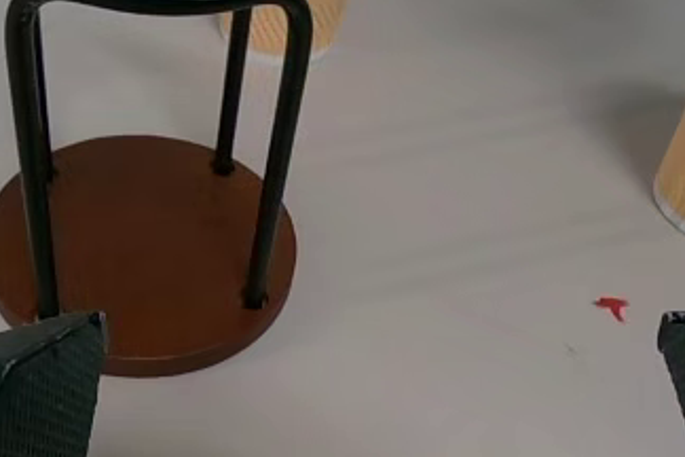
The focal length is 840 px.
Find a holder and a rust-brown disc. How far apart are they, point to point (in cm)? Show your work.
Holder: pixel (87, 199), depth ≈ 29.4 cm
Rust-brown disc: pixel (153, 231), depth ≈ 28.7 cm
Difference across the image ≈ 2.7 cm
Depth difference = 29.4 − 28.7 = 0.7 cm
Straight-line distance = √(difference across the image² + depth difference²) = √(2.7² + 0.7²) = 2.8 cm
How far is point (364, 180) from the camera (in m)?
0.330
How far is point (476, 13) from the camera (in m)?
0.424
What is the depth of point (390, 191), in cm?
32.8
